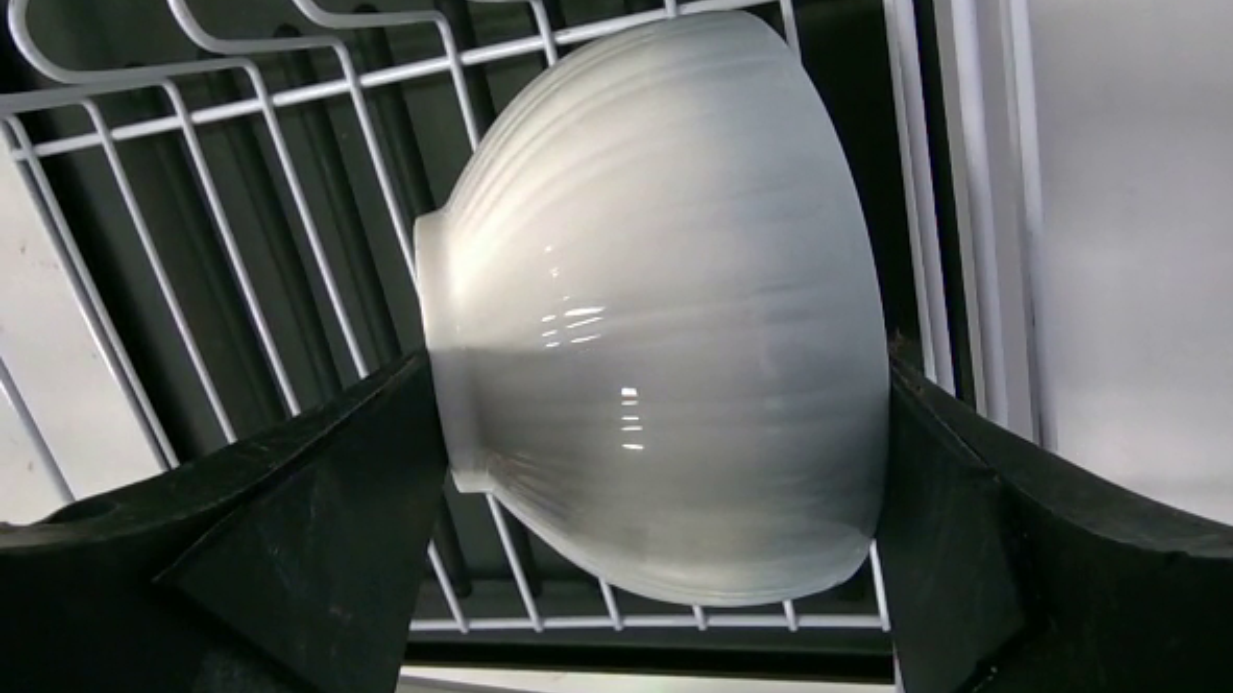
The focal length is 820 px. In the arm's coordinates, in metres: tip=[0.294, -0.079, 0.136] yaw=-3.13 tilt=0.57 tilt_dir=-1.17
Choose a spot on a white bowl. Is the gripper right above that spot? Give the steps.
White bowl: pixel (647, 276)
Spot straight below the gripper: (654, 364)
Offset right in the picture ≈ 0.005 m
Offset up in the picture ≈ 0.025 m
Picture right, in the arm's axes = (cos(yaw), sin(yaw)) = (cos(-3.13), sin(-3.13)) = (-1.000, -0.012)
Picture up, in the arm's axes = (-sin(yaw), cos(yaw)) = (0.012, -1.000)
Move = offset right × picture right + offset up × picture up = 0.005 × (-1.000, -0.012) + 0.025 × (0.012, -1.000) = (-0.005, -0.025) m
Target = tip + move = (0.294, -0.079) + (-0.005, -0.025) = (0.289, -0.104) m
Distance to move = √((-0.005)² + (-0.025)²) = 0.025 m
Lined up (within 0.02 m)? 0.025 ≥ 0.02, so no
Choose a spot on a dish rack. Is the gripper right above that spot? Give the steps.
Dish rack: pixel (288, 46)
Spot straight below the gripper: (654, 364)
Offset right in the picture ≈ -0.145 m
Offset up in the picture ≈ 0.045 m
Picture right, in the arm's axes = (cos(yaw), sin(yaw)) = (cos(-3.13), sin(-3.13)) = (-1.000, -0.012)
Picture up, in the arm's axes = (-sin(yaw), cos(yaw)) = (0.012, -1.000)
Move = offset right × picture right + offset up × picture up = -0.145 × (-1.000, -0.012) + 0.045 × (0.012, -1.000) = (0.146, -0.043) m
Target = tip + move = (0.294, -0.079) + (0.146, -0.043) = (0.440, -0.122) m
Distance to move = √(0.146² + (-0.043)²) = 0.152 m
Lined up (within 0.02 m)? 0.152 ≥ 0.02, so no
